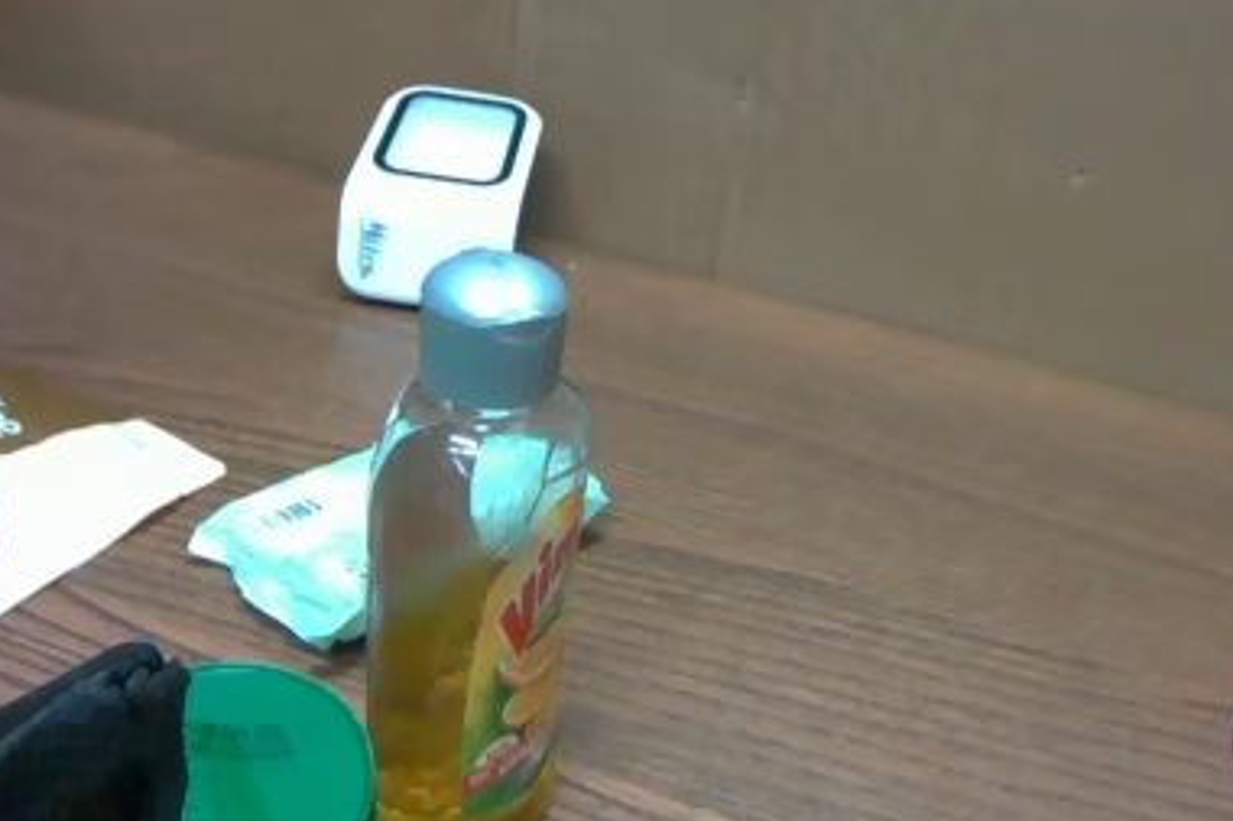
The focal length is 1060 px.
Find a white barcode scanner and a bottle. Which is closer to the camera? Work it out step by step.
White barcode scanner: at (439, 176), depth ≈ 54.9 cm
Bottle: at (481, 449), depth ≈ 22.4 cm
Depths: 22.4 < 54.9
Closer to the camera: bottle
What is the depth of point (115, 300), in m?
0.515
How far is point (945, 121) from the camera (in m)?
0.589
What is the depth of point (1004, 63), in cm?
56.9
